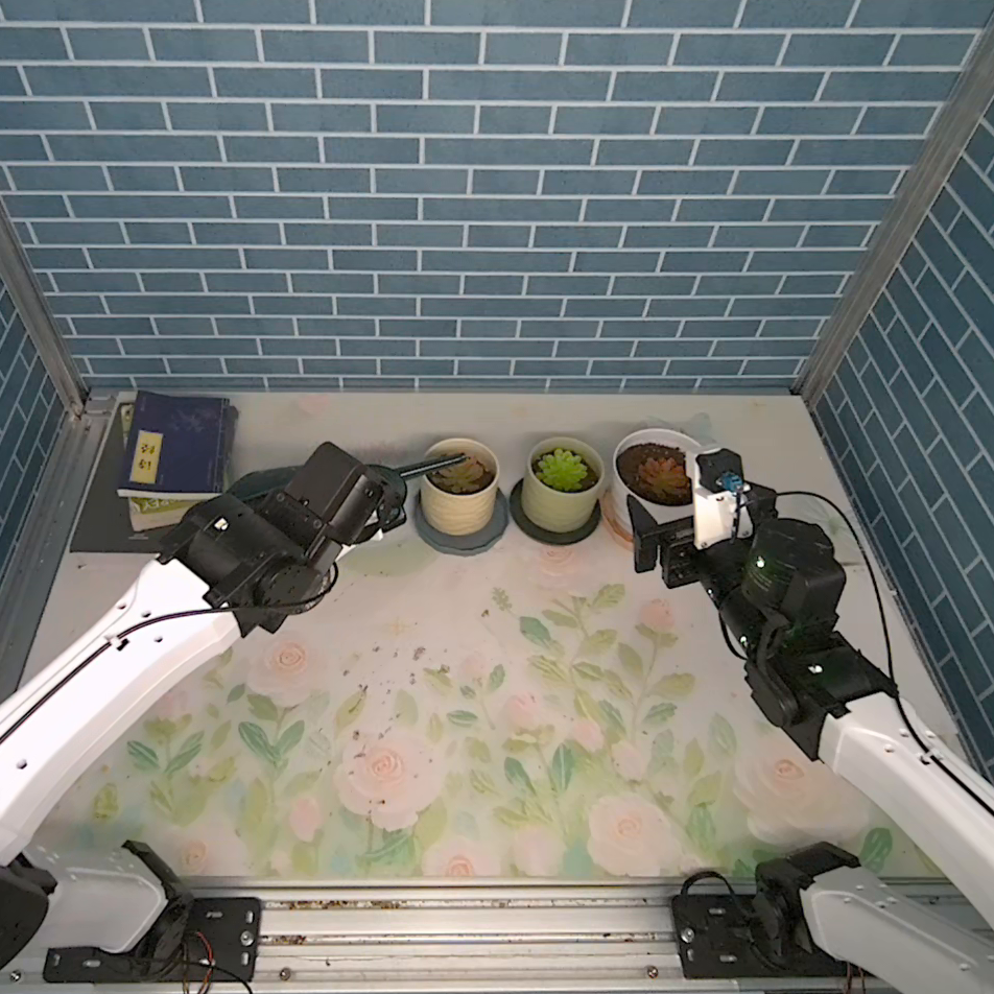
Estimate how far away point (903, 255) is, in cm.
103.8
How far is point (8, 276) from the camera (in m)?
1.059
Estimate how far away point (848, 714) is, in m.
0.558
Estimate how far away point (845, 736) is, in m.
0.551
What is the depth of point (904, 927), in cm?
56.1
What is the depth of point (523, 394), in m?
1.265
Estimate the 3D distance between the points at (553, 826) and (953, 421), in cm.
68.4
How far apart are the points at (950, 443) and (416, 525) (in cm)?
67.9
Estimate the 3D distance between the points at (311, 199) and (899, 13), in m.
0.701
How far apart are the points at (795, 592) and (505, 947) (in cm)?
46.2
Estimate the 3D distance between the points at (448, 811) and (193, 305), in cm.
77.1
